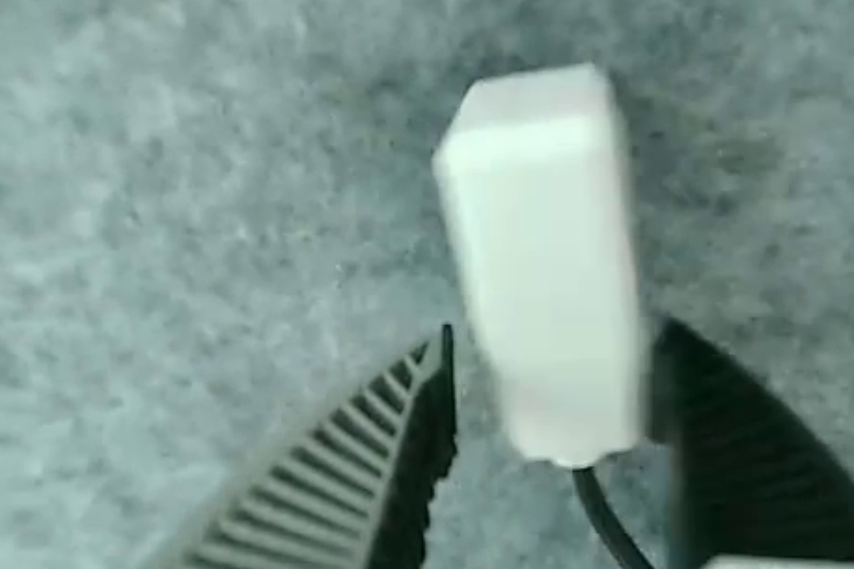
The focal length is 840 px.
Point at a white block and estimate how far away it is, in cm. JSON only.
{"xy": [539, 245], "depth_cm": 10.5}
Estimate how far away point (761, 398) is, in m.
0.105
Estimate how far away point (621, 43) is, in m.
0.125
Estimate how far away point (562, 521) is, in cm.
15.3
